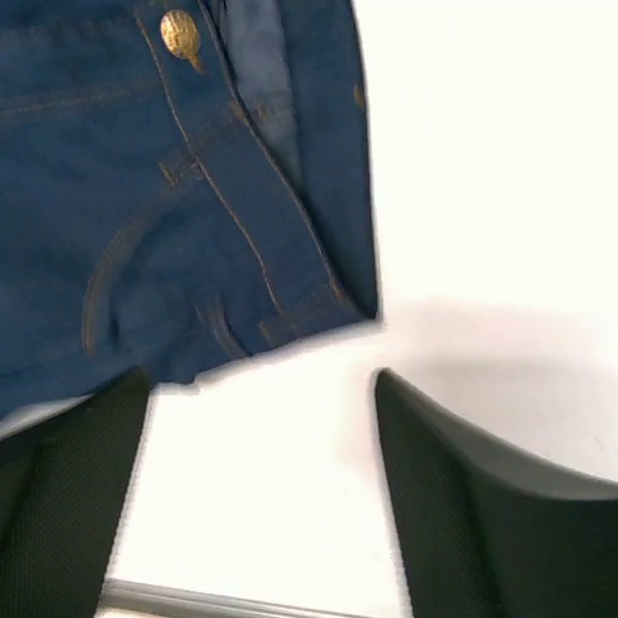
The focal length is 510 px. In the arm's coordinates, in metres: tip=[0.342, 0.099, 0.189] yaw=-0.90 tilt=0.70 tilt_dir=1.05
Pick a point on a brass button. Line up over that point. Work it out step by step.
Brass button: at (178, 33)
Going straight down, the gripper lands at: (357, 283)
Gap right in the picture ≈ -0.107 m
Gap up in the picture ≈ 0.142 m
Picture right, in the arm's axes = (cos(yaw), sin(yaw)) = (cos(-0.90), sin(-0.90)) = (0.622, -0.783)
Picture up, in the arm's axes = (-sin(yaw), cos(yaw)) = (0.783, 0.622)
Move = gap right * picture right + gap up * picture up = -0.107 * (0.622, -0.783) + 0.142 * (0.783, 0.622) = (0.045, 0.172) m
Target = tip + move = (0.342, 0.099) + (0.045, 0.172) = (0.387, 0.271) m
Length of the move = sqrt(0.045^2 + 0.172^2) = 0.178 m
Lined up to begin with (within 0.02 m)? 0.178 >= 0.02, so no
